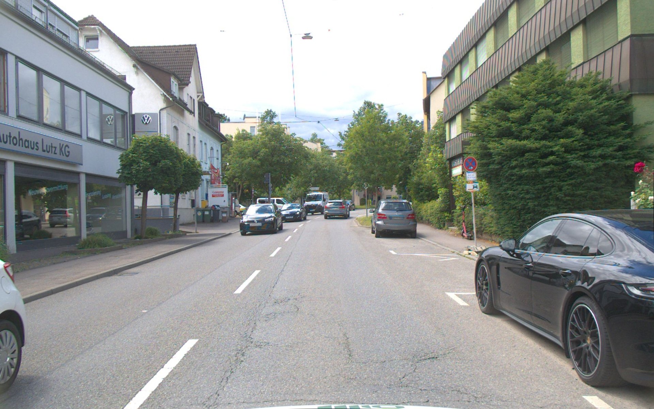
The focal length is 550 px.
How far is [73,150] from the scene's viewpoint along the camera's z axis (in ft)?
70.3

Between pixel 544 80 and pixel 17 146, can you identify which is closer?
pixel 544 80

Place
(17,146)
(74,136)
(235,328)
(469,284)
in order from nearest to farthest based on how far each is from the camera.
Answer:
1. (235,328)
2. (469,284)
3. (17,146)
4. (74,136)

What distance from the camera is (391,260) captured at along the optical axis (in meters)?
13.8

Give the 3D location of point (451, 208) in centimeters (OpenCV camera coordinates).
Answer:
(590, 35, 2728)

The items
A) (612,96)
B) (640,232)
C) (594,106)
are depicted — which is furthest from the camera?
(612,96)

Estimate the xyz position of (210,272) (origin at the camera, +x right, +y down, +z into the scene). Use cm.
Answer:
(-265, 148, 1197)

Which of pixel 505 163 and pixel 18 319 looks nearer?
pixel 18 319

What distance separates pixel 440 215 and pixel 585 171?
13.1 meters

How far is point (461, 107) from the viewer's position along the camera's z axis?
33230 mm

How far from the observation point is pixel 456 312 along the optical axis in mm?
7363

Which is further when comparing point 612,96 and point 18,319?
point 612,96

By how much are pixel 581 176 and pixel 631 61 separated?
3.53 meters

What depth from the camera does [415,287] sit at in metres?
9.41

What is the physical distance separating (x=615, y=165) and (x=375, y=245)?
24.3 ft

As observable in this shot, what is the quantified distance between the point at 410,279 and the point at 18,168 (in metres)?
14.5

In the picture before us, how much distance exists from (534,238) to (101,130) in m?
22.6

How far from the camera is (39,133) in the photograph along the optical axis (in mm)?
18759

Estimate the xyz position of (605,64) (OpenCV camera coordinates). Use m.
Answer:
(8.19, -3.90, 16.50)

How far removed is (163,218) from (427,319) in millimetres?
25511

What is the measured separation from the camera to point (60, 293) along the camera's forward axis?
9799 millimetres

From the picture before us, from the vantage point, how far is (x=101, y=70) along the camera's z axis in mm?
24629

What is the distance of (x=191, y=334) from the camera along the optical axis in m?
6.35
